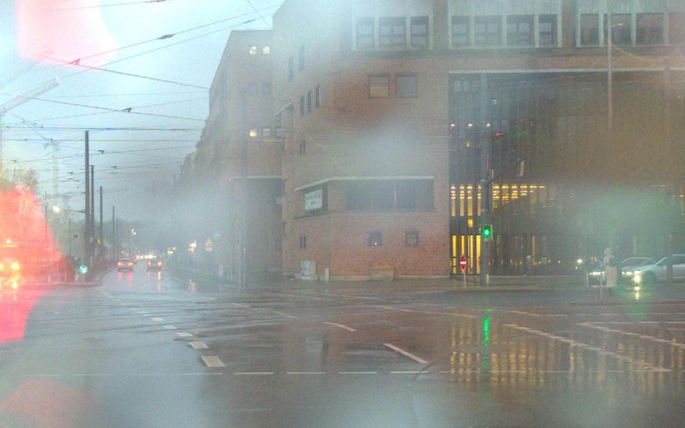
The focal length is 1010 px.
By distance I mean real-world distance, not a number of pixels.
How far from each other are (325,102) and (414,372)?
182 ft

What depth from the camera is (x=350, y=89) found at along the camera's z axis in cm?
6667

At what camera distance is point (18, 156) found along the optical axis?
35.5 ft

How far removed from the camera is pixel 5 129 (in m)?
10.6

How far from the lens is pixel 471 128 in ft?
215

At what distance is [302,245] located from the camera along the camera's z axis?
76.1 m

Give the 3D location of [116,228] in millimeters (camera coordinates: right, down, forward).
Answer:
(-12791, 794, 56899)

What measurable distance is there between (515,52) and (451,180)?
29.9 ft

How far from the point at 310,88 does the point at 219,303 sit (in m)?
17.8

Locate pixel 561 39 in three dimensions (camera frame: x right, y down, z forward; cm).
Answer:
(1440, -1090, 6639)

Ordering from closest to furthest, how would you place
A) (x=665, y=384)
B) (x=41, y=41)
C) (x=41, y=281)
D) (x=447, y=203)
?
1. (x=41, y=41)
2. (x=665, y=384)
3. (x=41, y=281)
4. (x=447, y=203)

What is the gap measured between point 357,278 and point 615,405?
27.2 m

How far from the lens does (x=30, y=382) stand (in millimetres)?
12401

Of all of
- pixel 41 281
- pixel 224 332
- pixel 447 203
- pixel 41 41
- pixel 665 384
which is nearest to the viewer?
pixel 41 41

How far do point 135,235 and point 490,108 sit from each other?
24.3m

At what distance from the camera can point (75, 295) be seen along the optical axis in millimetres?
56133

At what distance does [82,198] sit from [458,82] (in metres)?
28.3

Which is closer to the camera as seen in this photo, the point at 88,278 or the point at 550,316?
the point at 550,316

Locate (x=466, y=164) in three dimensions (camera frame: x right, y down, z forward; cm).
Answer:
(818, -313, 6652)

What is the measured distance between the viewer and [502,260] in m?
64.7

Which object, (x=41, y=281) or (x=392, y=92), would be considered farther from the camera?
(x=392, y=92)

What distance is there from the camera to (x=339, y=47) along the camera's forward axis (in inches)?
2632

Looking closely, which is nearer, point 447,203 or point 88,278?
point 88,278
